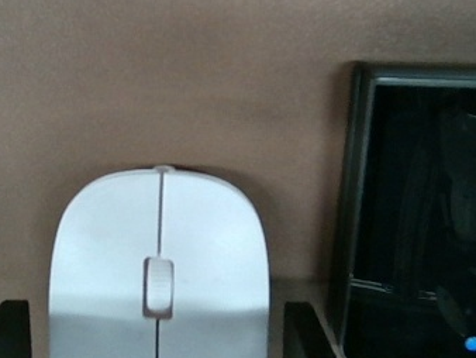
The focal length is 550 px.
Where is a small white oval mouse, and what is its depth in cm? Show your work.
Location: (159, 288)
Opposite edges: (49, 317), (268, 317)
Size in the image = 268 - 49 = 219 px
True size ≈ 5.5 cm
Depth = focal length · true size / size in the image = 550 · 5.5 / 219 = 13.8 cm
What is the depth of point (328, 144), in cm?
14.6
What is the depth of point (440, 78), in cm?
12.7
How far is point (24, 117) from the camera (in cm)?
14.6
